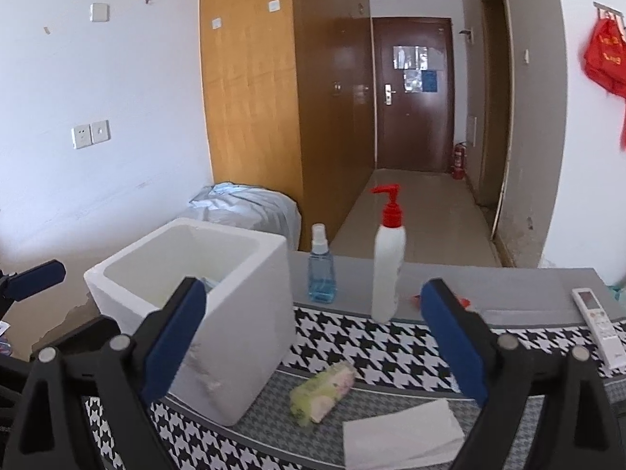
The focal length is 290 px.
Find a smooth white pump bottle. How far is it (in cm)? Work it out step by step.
Location: (390, 236)
Edge pixels: (374, 253), (404, 253)
Size in the image = 404 - 374 = 30 px
True size: about 3.9 cm
Depth = focal length * true size / size in the image = 290 * 3.9 / 30 = 37.7 cm
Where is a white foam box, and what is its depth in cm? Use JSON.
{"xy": [246, 331], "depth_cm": 25.7}
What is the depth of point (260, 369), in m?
0.286
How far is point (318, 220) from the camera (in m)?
1.802
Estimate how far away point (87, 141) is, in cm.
89.7
